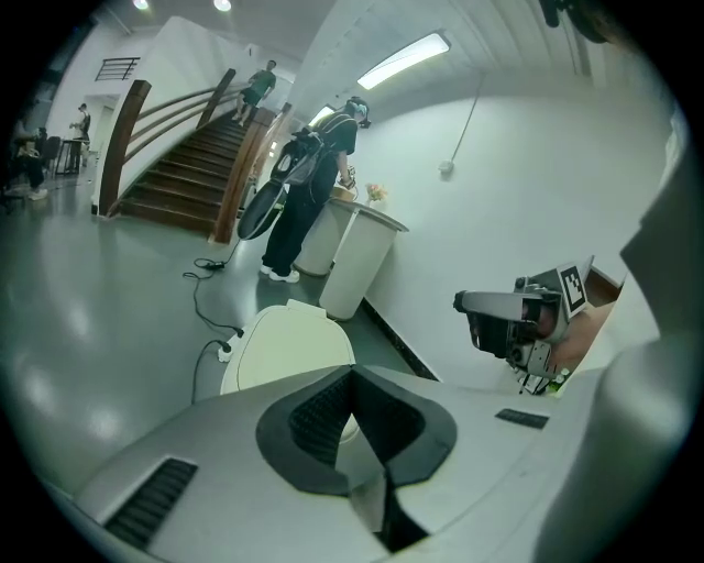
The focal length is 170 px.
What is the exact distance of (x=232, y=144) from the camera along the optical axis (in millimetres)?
1955

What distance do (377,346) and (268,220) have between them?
1108mm

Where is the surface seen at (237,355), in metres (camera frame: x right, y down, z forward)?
(-0.180, 0.116, 0.215)

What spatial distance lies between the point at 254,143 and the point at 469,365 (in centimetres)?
231.7

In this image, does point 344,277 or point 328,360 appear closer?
point 328,360

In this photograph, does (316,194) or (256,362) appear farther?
(316,194)

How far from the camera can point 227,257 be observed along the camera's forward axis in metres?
1.22

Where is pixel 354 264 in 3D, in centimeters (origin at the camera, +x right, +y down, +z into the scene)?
(1.0, -11.1, 108.3)

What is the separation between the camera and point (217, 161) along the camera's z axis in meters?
1.74

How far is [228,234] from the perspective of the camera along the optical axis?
4.586ft

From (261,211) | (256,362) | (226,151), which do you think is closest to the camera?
(256,362)

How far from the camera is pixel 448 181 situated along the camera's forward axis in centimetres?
102.6

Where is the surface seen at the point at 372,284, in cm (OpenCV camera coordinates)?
(17.3, 2.7, 148.6)

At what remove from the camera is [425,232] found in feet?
3.75

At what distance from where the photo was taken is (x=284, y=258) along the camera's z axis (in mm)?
1246

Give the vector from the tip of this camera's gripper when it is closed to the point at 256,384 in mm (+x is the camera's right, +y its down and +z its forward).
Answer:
(-142, 91, 81)

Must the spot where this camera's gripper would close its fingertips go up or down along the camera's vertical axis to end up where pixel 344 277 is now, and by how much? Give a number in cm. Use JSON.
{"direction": "up", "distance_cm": 7.8}

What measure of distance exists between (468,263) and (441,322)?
0.40m

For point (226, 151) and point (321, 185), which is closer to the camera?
point (321, 185)

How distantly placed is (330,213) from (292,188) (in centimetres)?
44.7

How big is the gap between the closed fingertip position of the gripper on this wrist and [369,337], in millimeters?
1124

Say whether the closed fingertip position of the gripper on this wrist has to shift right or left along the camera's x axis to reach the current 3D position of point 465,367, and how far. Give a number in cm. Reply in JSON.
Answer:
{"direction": "right", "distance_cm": 62.1}

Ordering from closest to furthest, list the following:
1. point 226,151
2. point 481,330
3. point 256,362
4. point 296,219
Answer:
point 481,330, point 256,362, point 296,219, point 226,151

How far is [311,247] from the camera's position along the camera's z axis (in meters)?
1.58

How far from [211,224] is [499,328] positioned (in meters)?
2.16

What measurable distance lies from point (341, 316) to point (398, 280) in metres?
0.52

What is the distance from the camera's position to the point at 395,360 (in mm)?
1042
